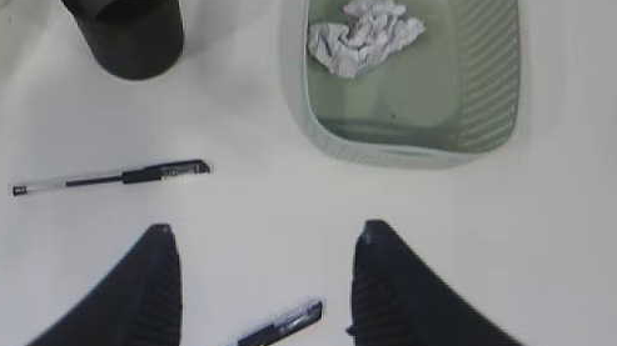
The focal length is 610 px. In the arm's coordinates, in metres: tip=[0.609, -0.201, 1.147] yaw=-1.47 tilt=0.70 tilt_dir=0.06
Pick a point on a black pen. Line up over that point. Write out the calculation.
Black pen: at (190, 166)
Going straight down, the gripper lands at: (240, 268)
Offset right in the image ≈ -0.040 m
Offset up in the image ≈ 0.079 m
Image right, in the arm's axes = (cos(yaw), sin(yaw)) = (cos(-1.47), sin(-1.47)) = (0.101, -0.995)
Image up, in the arm's axes = (-sin(yaw), cos(yaw)) = (0.995, 0.101)
Move = offset right * image right + offset up * image up = -0.040 * (0.101, -0.995) + 0.079 * (0.995, 0.101) = (0.075, 0.048) m
Goal = tip + move = (0.609, -0.201) + (0.075, 0.048) = (0.684, -0.153) m
Length of the move = sqrt(0.075^2 + 0.048^2) = 0.089 m
Lined up before the move (within 0.02 m)? 0.089 >= 0.02, so no
